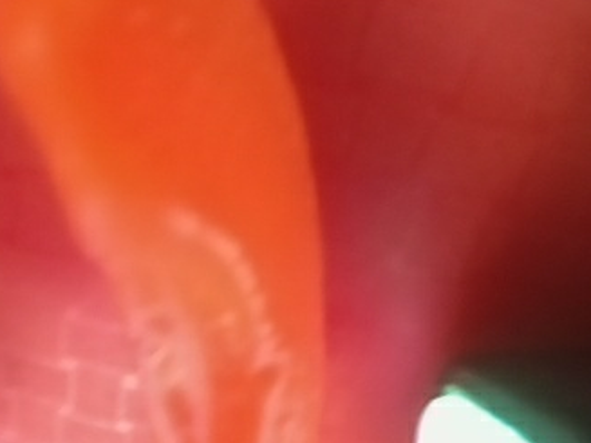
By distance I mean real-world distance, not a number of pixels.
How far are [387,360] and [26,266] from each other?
43mm

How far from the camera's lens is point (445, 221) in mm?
63

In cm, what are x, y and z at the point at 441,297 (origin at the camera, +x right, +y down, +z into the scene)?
(1.6, 0.8, 6.7)

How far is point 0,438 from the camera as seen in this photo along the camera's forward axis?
0.247 ft

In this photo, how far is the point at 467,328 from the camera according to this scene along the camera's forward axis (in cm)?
6.8

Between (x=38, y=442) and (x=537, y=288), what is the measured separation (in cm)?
6.5

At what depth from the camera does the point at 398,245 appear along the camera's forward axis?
0.06m

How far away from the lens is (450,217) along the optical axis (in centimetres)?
6.3

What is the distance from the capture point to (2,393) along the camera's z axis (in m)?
0.07

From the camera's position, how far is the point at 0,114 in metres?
0.06

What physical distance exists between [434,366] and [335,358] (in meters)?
0.01

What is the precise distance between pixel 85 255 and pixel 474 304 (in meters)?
0.04

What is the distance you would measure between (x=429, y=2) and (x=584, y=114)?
1.9 centimetres

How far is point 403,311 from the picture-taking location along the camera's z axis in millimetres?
67

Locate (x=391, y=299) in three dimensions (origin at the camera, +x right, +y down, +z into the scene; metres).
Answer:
(0.010, 0.008, 0.067)

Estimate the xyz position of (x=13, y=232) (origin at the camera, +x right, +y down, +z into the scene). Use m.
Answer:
(-0.031, 0.001, 0.063)

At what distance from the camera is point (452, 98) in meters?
0.06
